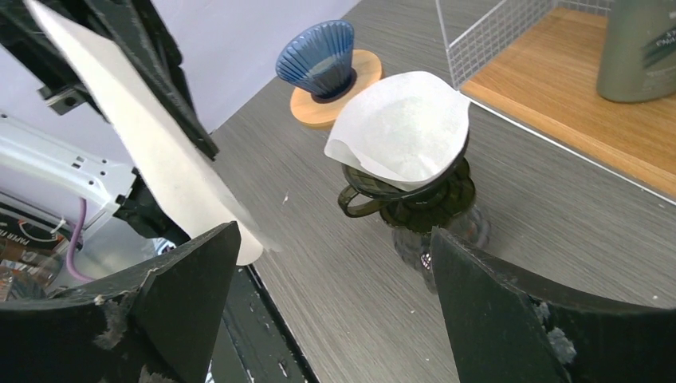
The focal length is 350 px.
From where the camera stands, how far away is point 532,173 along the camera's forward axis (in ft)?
1.308

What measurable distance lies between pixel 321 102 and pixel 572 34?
361 mm

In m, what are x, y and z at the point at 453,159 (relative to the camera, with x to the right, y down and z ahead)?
(0.074, -0.022, 0.226)

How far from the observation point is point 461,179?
31.0 cm

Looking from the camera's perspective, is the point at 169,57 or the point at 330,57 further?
the point at 330,57

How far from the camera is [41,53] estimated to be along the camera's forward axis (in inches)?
6.58

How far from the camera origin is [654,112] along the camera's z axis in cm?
36.2

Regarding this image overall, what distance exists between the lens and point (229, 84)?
79.6cm

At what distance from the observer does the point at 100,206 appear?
0.463 meters

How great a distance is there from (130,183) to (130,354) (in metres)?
0.473

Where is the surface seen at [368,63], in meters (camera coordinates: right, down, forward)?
(0.033, -0.150, 0.400)

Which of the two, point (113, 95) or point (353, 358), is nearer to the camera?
point (113, 95)

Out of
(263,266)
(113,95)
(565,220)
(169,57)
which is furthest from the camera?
(263,266)

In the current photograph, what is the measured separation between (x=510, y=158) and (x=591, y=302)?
392 mm

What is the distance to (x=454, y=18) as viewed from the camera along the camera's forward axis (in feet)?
1.999

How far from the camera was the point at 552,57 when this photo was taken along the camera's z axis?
0.458 m

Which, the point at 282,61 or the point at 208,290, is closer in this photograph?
the point at 208,290

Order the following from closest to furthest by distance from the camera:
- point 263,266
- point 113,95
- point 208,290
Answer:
point 208,290
point 113,95
point 263,266

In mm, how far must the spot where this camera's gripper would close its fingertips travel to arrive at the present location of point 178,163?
74

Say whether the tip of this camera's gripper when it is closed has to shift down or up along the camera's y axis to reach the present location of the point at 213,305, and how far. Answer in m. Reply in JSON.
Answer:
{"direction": "down", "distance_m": 0.023}

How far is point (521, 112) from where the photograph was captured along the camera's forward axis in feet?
1.426

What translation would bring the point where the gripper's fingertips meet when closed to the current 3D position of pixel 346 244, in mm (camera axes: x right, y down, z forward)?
(12, 52, 310)

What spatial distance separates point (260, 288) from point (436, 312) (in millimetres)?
245

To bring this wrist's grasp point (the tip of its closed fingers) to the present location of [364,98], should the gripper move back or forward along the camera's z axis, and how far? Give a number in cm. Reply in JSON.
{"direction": "forward", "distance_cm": 15.4}

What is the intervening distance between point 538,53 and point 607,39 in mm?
134

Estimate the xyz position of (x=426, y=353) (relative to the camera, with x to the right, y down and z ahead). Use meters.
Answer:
(0.088, 0.164, 0.348)

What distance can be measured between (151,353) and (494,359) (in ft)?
0.277
